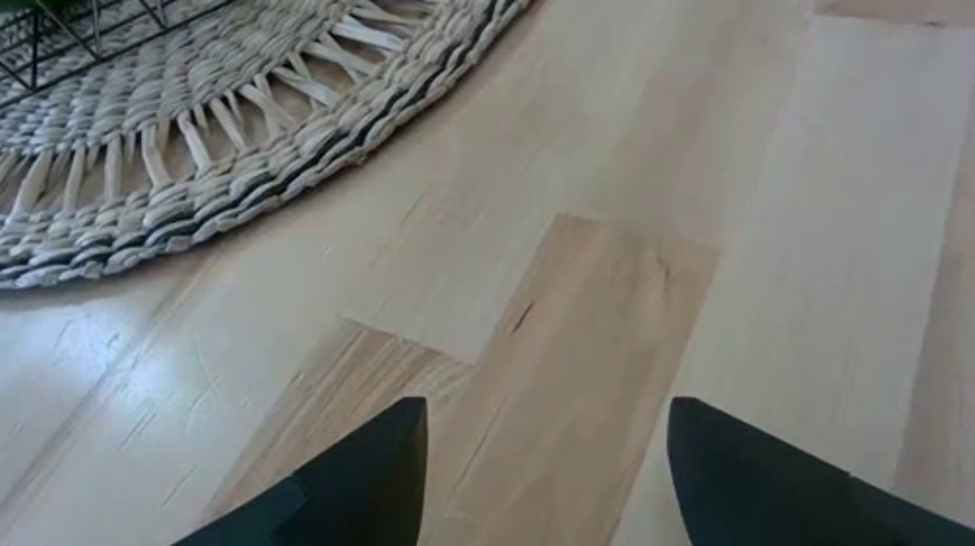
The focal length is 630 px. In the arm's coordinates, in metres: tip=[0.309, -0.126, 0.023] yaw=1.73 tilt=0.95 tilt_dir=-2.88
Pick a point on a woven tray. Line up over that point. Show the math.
Woven tray: pixel (31, 198)
Where the gripper would land: (557, 466)
Error right in the picture ≈ -0.165 m
Error up in the picture ≈ 0.098 m
Picture right, in the arm's axes = (cos(yaw), sin(yaw)) = (cos(1.73), sin(1.73)) = (-0.159, 0.987)
Picture up, in the arm's axes = (-sin(yaw), cos(yaw)) = (-0.987, -0.159)
Move = error right · picture right + error up · picture up = -0.165 · (-0.159, 0.987) + 0.098 · (-0.987, -0.159) = (-0.070, -0.178) m
Goal = tip + move = (0.309, -0.126) + (-0.070, -0.178) = (0.239, -0.304) m
Length of the move = √((-0.070)² + (-0.178)²) = 0.191 m
Already lined up (within 0.02 m)? 0.191 ≥ 0.02, so no
